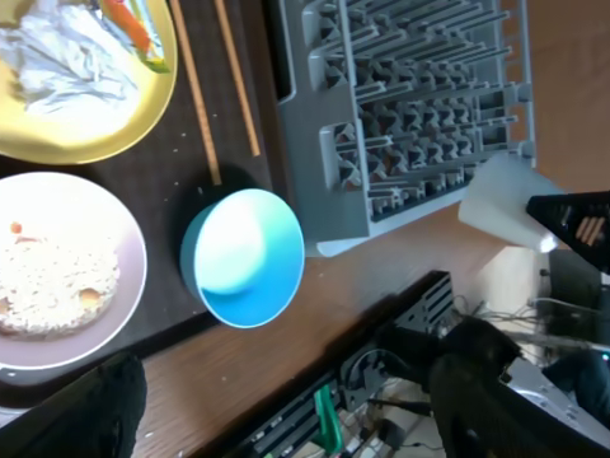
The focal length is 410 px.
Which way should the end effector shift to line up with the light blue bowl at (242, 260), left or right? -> Left.
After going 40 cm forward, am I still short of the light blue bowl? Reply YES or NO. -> NO.
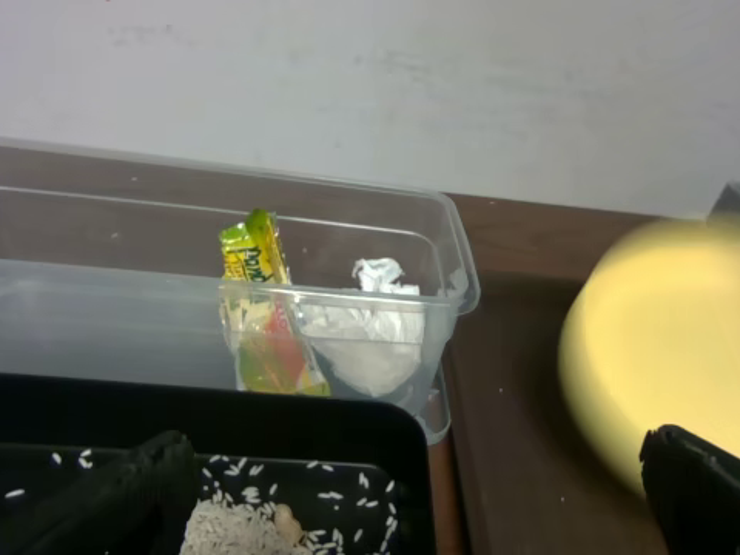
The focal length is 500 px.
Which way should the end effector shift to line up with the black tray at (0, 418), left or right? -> Left.
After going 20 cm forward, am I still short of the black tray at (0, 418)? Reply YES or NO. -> NO.
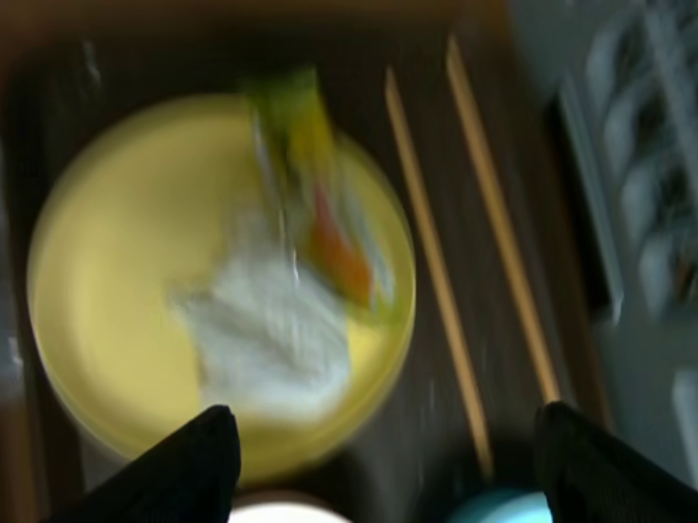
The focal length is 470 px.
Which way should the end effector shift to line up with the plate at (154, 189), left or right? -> Left.
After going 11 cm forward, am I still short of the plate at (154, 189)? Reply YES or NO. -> YES.
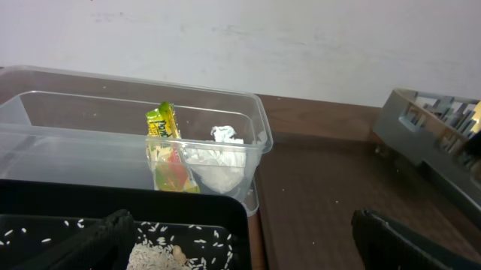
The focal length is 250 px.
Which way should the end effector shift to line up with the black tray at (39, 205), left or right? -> Left.
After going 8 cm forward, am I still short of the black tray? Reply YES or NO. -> YES.
